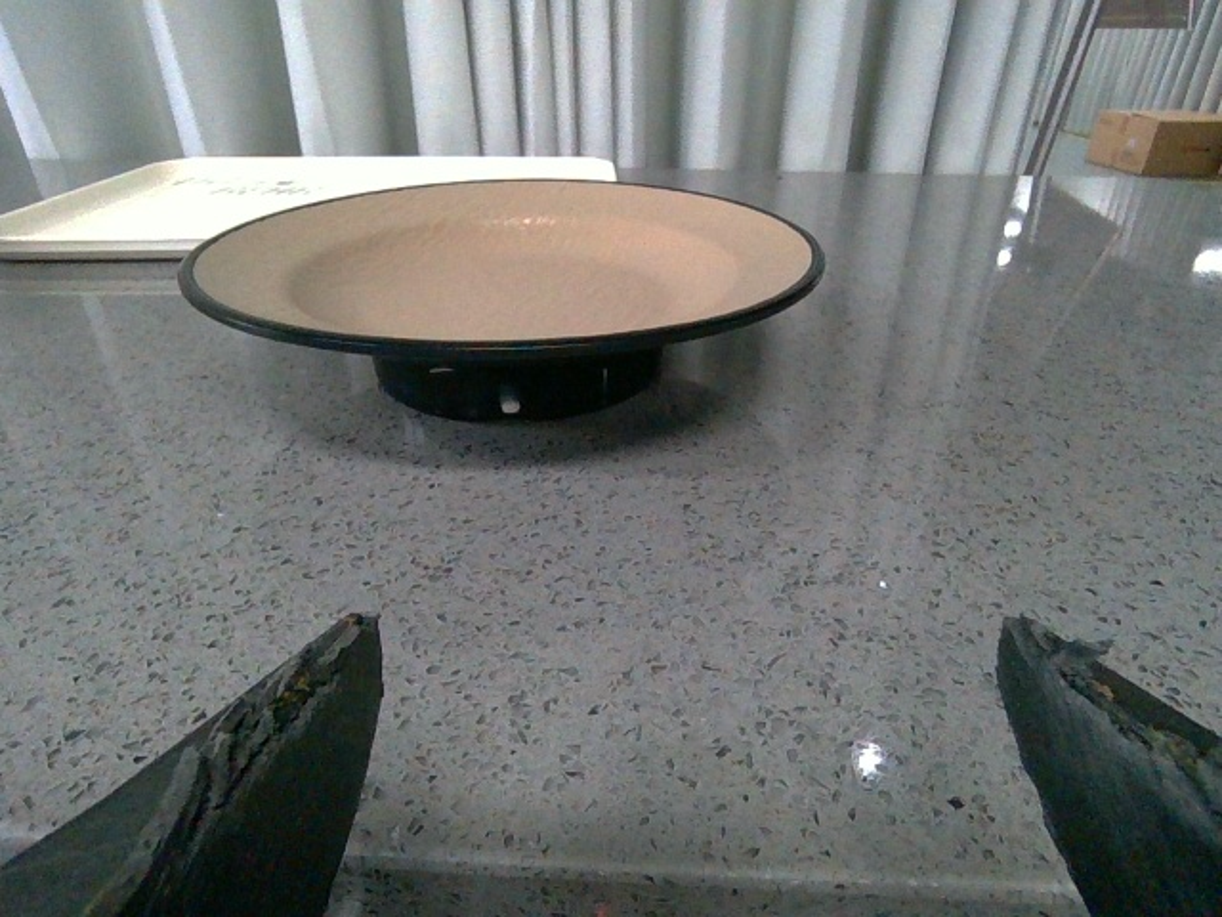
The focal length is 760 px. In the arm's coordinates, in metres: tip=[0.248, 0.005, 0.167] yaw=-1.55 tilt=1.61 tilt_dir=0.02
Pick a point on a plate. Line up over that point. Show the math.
Plate: at (506, 268)
Where the gripper would land: (668, 872)
Error right in the picture ≈ -0.057 m
Error up in the picture ≈ 0.266 m
Picture right, in the arm's axes = (cos(yaw), sin(yaw)) = (cos(-1.55), sin(-1.55)) = (0.021, -1.000)
Picture up, in the arm's axes = (-sin(yaw), cos(yaw)) = (1.000, 0.021)
Move = error right × picture right + error up × picture up = -0.057 × (0.021, -1.000) + 0.266 × (1.000, 0.021) = (0.265, 0.063) m
Goal = tip + move = (0.248, 0.005) + (0.265, 0.063) = (0.513, 0.068) m
Distance to move = √(0.265² + 0.063²) = 0.272 m
Lined up to begin with (within 0.02 m)? 0.272 ≥ 0.02, so no
